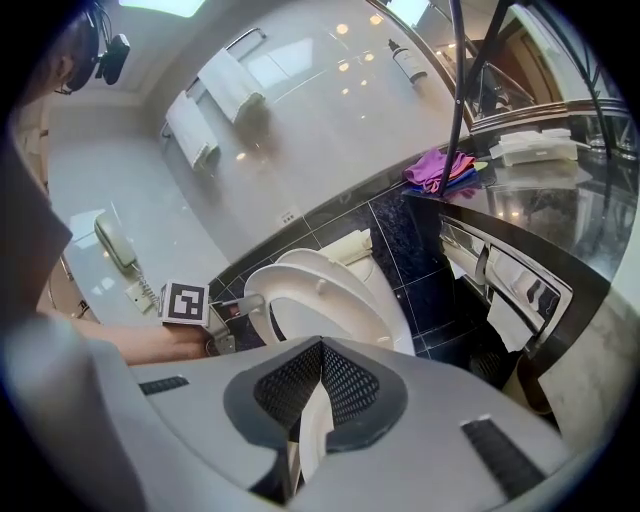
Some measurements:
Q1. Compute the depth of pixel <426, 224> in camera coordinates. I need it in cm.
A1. 39.7 centimetres

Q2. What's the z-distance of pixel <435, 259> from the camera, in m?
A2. 0.535 metres

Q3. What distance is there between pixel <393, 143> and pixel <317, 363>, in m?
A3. 0.578 metres

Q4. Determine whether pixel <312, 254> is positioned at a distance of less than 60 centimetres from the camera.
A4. yes

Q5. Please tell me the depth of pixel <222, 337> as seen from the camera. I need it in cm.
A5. 20.6 centimetres

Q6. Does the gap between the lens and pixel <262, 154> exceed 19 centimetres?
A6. yes

